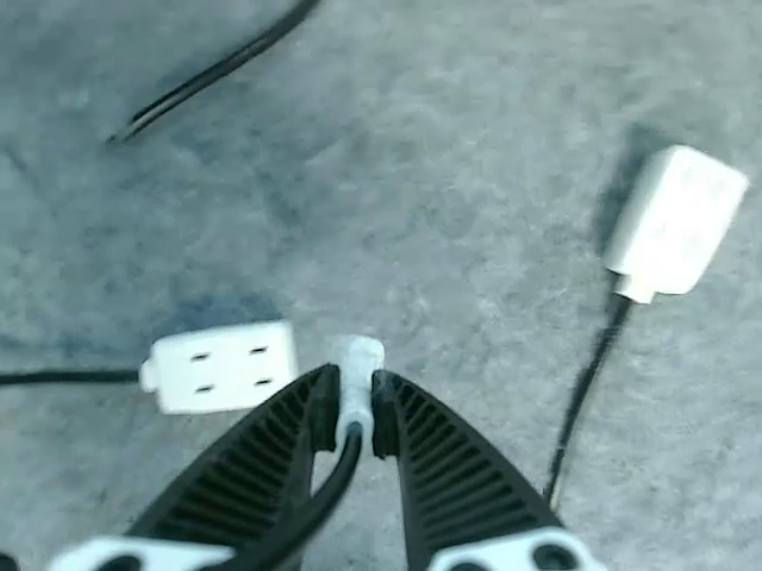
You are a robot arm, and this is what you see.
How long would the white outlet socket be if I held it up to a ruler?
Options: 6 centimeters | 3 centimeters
6 centimeters
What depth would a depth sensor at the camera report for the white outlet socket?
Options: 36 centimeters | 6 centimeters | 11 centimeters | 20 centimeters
20 centimeters
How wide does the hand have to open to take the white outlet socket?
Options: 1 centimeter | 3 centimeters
3 centimeters
